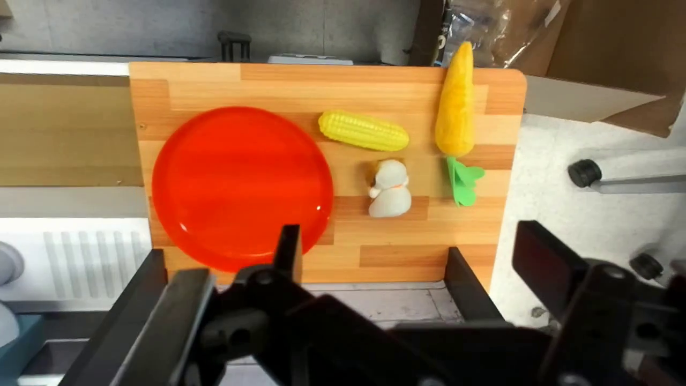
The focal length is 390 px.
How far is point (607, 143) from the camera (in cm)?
101.3
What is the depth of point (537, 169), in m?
1.03
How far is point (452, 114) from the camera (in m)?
0.37
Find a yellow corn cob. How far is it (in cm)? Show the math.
Pixel: (363, 130)
Edge pixels: (317, 120), (408, 142)
Apparent size = sqrt((408 - 317)^2 + (142 - 120)^2) = 94 px
True size: about 9.2 cm
Distance from the camera = focal length * true size / apparent size = 390 * 9.2 / 94 = 38.2 cm
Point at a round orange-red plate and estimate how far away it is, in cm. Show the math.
Pixel: (242, 187)
Edge pixels: (155, 209), (327, 163)
Apparent size = sqrt((327 - 155)^2 + (209 - 163)^2) = 178 px
True size: about 18.0 cm
Distance from the camera = focal length * true size / apparent size = 390 * 18.0 / 178 = 39.4 cm
